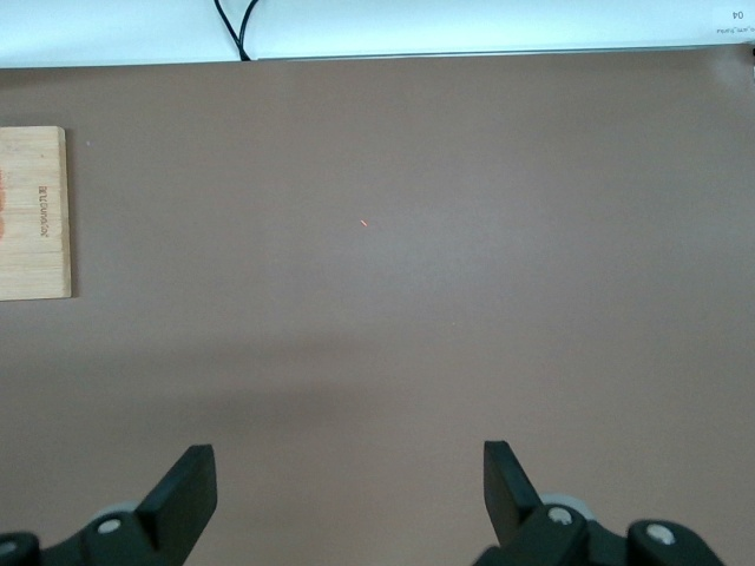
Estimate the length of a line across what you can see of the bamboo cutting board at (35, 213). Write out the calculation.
Actual size ~ 23.9 cm
Endpoints: (35, 126), (35, 297)
Apparent size = 297 - 126 = 171 px
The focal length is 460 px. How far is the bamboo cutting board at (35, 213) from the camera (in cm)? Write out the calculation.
Distance from the camera = focal length * actual size / apparent size = 460 * 23.9 / 171 = 64.3 cm
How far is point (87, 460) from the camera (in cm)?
64.3
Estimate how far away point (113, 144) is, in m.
0.65
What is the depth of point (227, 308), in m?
0.65
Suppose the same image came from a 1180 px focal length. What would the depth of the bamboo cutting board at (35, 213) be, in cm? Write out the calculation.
Distance from the camera = focal length * actual size / apparent size = 1180 * 23.9 / 171 = 164.9 cm
